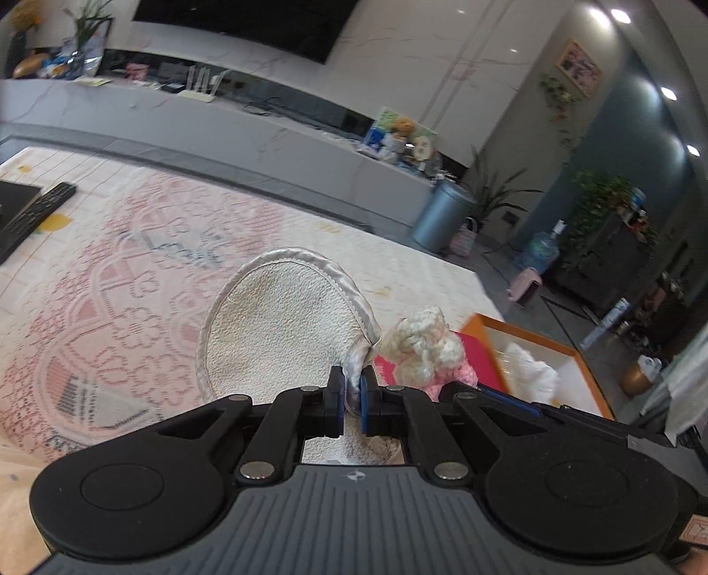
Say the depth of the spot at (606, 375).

194.7 centimeters

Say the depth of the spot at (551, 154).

201.5 centimeters

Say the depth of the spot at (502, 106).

176.9 centimeters

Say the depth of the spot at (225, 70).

143.0 centimeters

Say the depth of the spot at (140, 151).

133.6 centimeters

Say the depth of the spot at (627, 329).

304.0 centimeters

